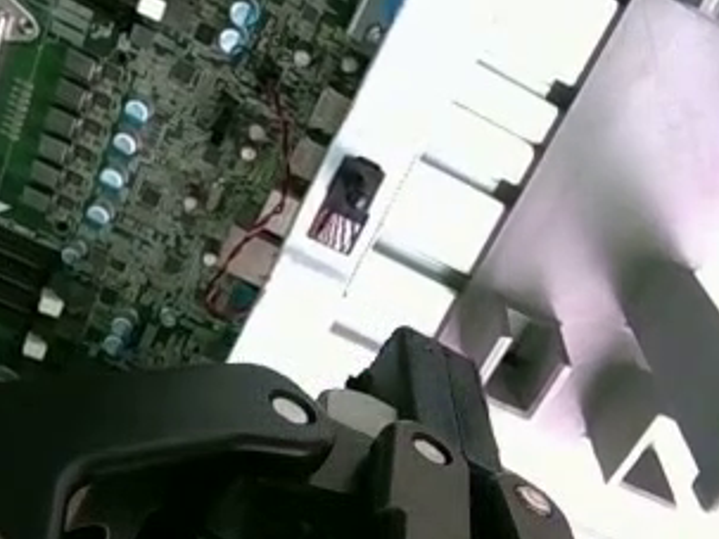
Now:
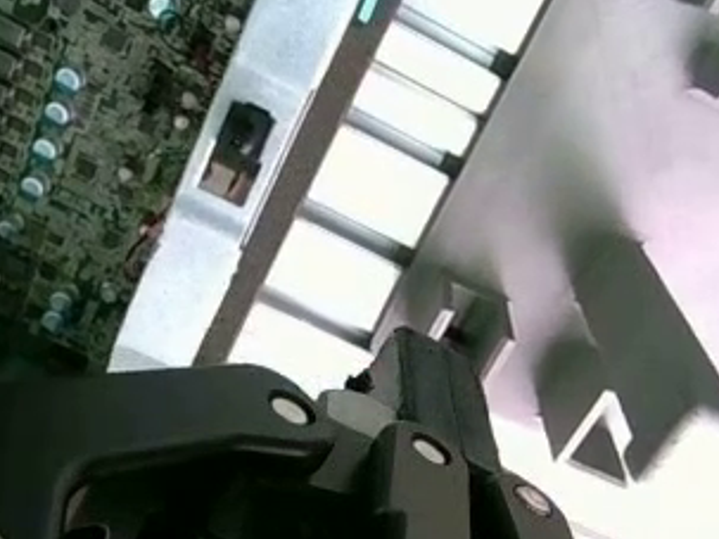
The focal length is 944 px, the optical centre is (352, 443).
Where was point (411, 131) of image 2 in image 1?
[468, 160]
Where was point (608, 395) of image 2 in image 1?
[663, 419]
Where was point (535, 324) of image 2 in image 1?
[586, 347]
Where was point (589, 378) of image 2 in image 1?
[641, 402]
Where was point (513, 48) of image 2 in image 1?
[571, 79]
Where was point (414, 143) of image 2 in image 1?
[470, 172]
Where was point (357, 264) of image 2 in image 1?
[411, 289]
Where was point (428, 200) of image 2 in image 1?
[483, 227]
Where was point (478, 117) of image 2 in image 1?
[535, 146]
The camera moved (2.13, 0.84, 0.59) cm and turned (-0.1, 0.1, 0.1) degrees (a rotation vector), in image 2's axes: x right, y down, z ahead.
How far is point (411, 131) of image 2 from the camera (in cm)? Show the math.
In image 1: (468, 160)
Lens distortion: small
With the camera's turn undone = (468, 160) rotated by (0.1, -0.1, -0.1) degrees = (466, 158)
Shift in x = 466 - 411 = 55 px
Pixels from centre = 466 - 352 = 114 px
Depth = (focal length * move right - pixels from centre * move ahead) / shift = (944 * 2.13 - 114 * 0.59) / 55 = (2010.72 - 67.26) / 55 = 1943.46 / 55 = 35.3 cm
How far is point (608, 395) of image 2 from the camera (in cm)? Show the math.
In image 1: (663, 419)
Lens distortion: small
With the camera's turn undone = (663, 419) rotated by (0.1, -0.1, -0.1) degrees = (661, 417)
Shift in x = 661 - 608 = 53 px
Pixels from centre = 661 - 352 = 309 px
Depth = (focal length * move right - pixels from centre * move ahead) / shift = (944 * 2.13 - 309 * 0.59) / 53 = (2010.72 - 182.31) / 53 = 1828.41 / 53 = 34.5 cm
